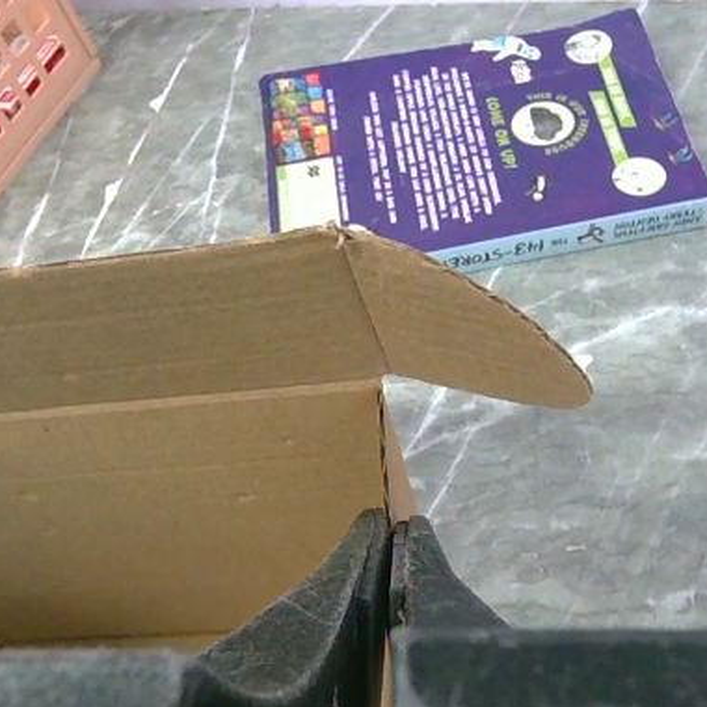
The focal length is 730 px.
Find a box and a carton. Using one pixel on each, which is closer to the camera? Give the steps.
Box: at (506, 149), depth ≈ 34.2 cm
Carton: at (114, 451), depth ≈ 16.2 cm
Comparison: 16.2 < 34.2
Closer to the camera: carton
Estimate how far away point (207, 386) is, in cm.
14.3
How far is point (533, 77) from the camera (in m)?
0.363
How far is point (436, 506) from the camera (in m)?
0.283
